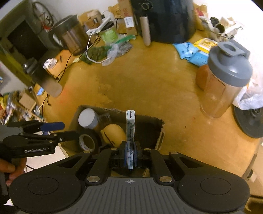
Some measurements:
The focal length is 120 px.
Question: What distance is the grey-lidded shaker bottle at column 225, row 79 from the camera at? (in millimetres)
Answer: About 143 millimetres from the camera.

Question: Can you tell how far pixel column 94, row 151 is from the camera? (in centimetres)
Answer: 29.7 centimetres from the camera.

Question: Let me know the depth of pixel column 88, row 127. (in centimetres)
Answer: Looks like 30.0 centimetres.

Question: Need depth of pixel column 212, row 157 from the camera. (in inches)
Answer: Maybe 9.1 inches.

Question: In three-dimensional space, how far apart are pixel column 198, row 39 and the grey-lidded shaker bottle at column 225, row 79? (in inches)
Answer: They're about 17.4 inches apart.

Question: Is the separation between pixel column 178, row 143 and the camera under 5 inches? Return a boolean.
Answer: false

